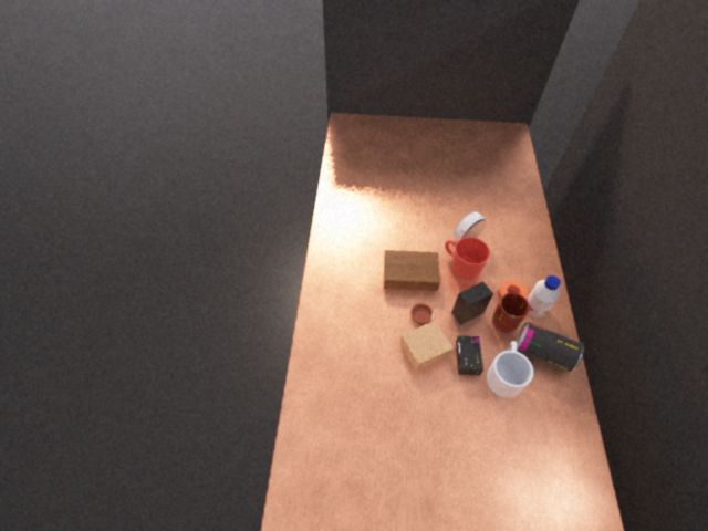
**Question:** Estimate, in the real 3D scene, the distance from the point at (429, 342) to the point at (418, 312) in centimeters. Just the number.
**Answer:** 10

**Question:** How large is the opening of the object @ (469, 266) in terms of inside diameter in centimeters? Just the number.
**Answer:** 8

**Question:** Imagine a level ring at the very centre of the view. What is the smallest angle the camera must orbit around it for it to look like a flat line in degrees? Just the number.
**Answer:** 55

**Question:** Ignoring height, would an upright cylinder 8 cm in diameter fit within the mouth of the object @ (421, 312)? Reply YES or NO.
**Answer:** NO

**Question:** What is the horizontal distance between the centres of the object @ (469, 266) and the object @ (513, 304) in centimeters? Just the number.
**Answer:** 16

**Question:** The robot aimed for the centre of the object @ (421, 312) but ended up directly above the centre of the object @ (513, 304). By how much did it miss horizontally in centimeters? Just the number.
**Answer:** 19

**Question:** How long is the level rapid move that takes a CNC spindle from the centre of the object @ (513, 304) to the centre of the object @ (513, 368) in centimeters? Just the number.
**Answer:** 14

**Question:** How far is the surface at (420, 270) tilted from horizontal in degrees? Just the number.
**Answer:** 0

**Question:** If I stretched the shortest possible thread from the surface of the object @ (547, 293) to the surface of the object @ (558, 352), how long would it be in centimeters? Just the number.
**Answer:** 5

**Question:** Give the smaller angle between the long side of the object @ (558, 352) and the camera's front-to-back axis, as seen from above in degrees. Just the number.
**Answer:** 64

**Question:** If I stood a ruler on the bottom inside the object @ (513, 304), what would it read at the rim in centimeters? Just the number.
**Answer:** 7

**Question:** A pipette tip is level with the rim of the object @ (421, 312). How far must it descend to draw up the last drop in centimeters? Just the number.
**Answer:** 1

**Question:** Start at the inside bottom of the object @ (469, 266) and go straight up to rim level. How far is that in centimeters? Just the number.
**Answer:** 7

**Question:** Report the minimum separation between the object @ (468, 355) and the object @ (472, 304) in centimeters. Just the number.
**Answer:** 4

